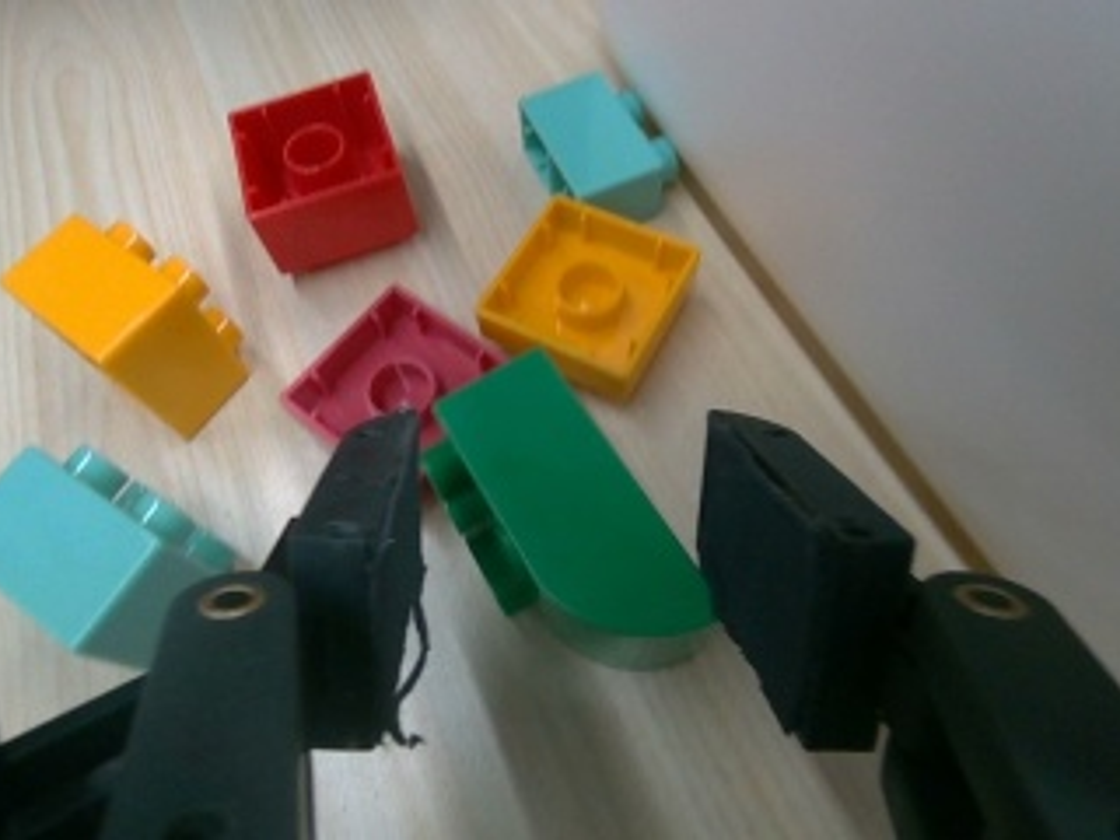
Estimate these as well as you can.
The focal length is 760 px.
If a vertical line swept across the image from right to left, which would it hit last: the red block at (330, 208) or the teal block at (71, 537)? The teal block
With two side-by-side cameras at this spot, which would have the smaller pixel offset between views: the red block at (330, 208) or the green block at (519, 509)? The red block
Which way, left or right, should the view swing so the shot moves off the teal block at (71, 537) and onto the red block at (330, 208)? Right
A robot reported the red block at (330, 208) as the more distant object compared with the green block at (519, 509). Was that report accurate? Yes
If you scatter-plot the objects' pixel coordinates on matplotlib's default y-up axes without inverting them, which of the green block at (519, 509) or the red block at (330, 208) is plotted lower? The red block
